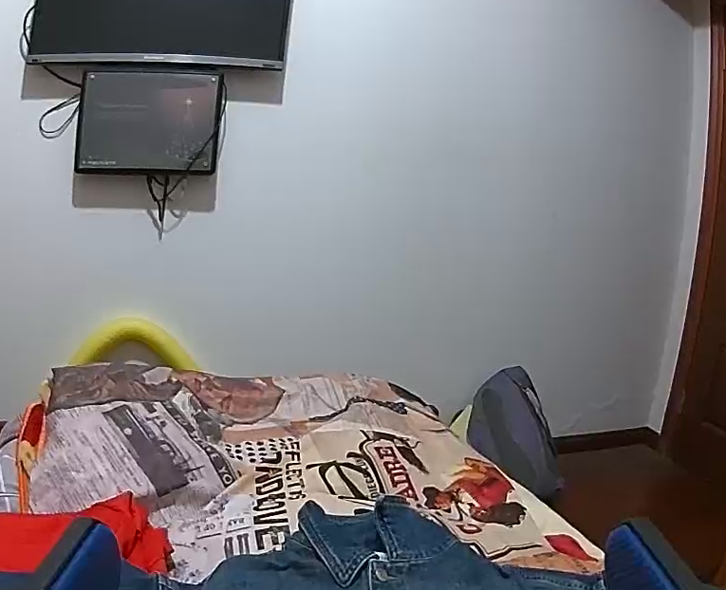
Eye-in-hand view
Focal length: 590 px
Query: Need the farther of the surface at (577, 79) and the surface at (104, 82) from the camera.
Result: the surface at (577, 79)
Query: How far back from the lens is the surface at (429, 395), in feet? No need to be exact.
Result: 6 ft
Query: is the surface at (203, 251) more distant from the lens than the surface at (188, 414)
Write 1 for yes and 0 for no.
Result: 1
